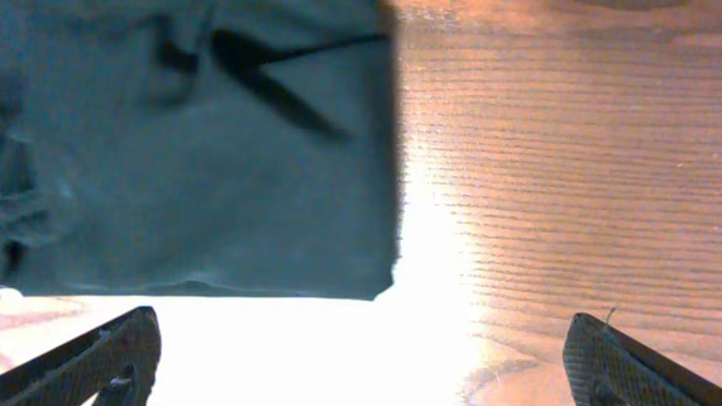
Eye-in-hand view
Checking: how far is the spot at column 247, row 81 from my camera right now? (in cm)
Looks like 20.6 cm.
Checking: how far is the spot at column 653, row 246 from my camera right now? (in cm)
Looks like 21.5 cm.
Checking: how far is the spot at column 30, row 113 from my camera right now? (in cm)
Looks like 22.5 cm.
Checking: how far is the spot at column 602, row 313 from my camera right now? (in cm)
Looks like 23.0 cm.
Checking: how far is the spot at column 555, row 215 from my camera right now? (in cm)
Looks like 21.6 cm.
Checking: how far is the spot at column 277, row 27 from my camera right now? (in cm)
Looks like 19.9 cm.
